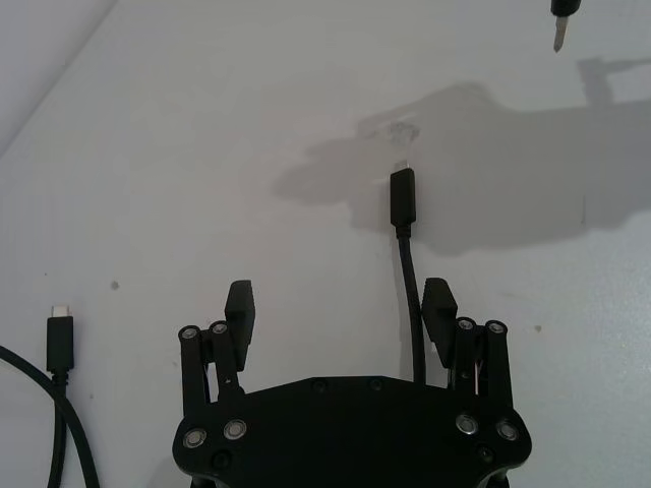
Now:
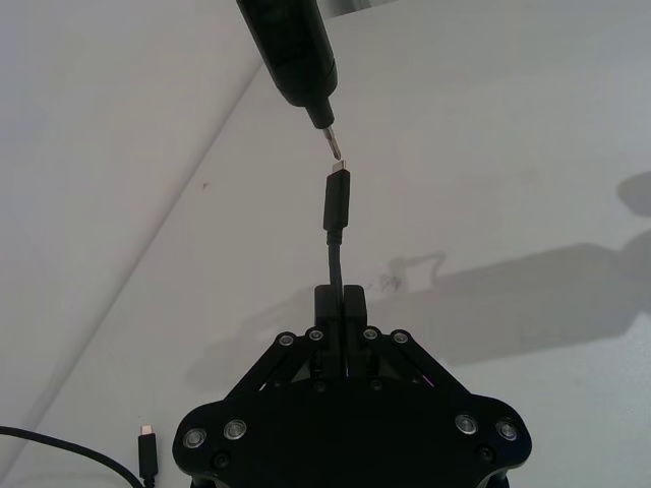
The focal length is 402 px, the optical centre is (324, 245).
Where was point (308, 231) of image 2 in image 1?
[299, 57]
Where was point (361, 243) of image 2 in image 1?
[371, 77]
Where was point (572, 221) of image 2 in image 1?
out of view
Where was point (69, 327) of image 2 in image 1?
out of view
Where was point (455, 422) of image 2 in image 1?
on the gripper
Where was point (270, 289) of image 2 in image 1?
[239, 127]
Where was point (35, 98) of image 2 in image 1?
out of view
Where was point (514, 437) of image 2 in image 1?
on the gripper
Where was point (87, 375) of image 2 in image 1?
out of view
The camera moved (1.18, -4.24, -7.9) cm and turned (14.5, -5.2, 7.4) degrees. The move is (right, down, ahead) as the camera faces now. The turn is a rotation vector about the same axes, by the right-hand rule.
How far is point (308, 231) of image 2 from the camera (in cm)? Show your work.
Same point in image 1: (299, 57)
Lens distortion: small
With the camera's turn undone = (299, 57) rotated by (-14.5, 5.2, -7.4) degrees = (320, 172)
Parallax in y = 172 − 231 = -59 px
Pixels from centre = 172 − 245 = -73 px
Depth = (focal length × move down − pixels from centre × move ahead) ÷ parallax = (402 × (-4.24) − (-73) × (-7.9)) ÷ (-59) = (-1704.48 − 576.7) ÷ (-59) = -2281.18 ÷ (-59) = 38.7 cm
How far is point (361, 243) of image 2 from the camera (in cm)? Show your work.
Same point in image 1: (371, 77)
Lens distortion: small
With the camera's turn undone = (371, 77) rotated by (-14.5, 5.2, -7.4) degrees = (389, 179)
Parallax in y = 179 − 243 = -64 px
Pixels from centre = 179 − 245 = -66 px
Depth = (focal length × move down − pixels from centre × move ahead) ÷ parallax = (402 × (-4.24) − (-66) × (-7.9)) ÷ (-64) = (-1704.48 − 521.4) ÷ (-64) = -2225.88 ÷ (-64) = 34.8 cm
